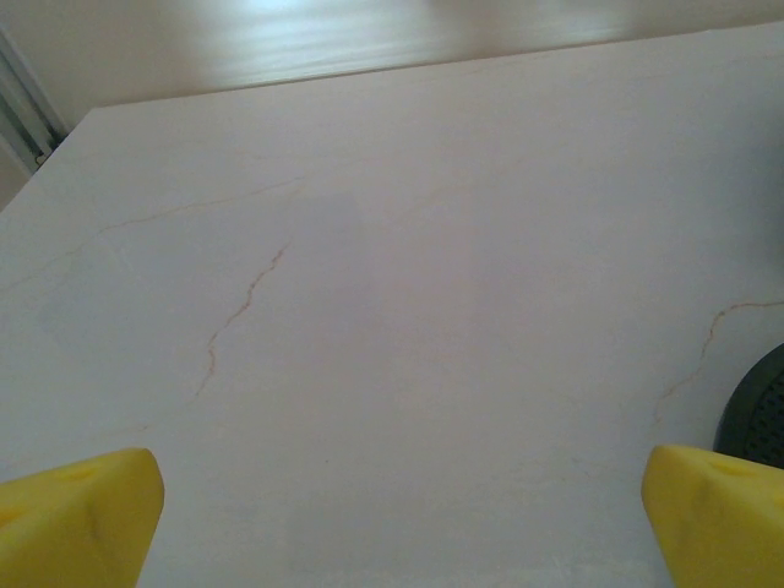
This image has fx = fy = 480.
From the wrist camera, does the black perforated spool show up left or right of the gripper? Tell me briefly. Right, I think.
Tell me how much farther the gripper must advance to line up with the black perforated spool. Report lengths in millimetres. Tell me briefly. 56 mm.
